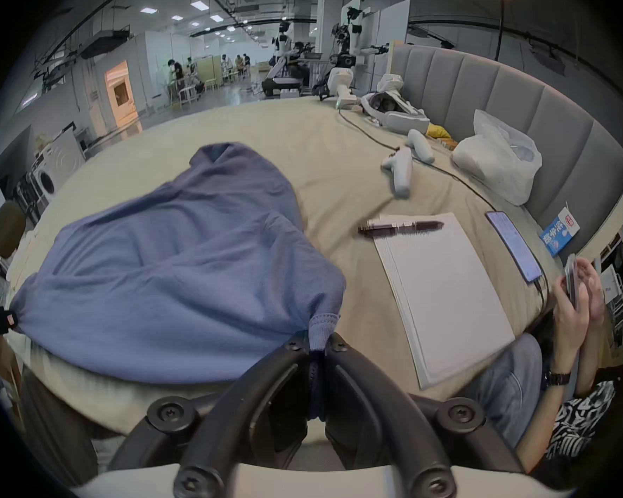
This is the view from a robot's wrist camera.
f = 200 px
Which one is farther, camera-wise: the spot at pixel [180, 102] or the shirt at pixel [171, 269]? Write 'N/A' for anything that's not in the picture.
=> The spot at pixel [180, 102].
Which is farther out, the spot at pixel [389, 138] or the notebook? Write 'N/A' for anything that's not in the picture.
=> The spot at pixel [389, 138].
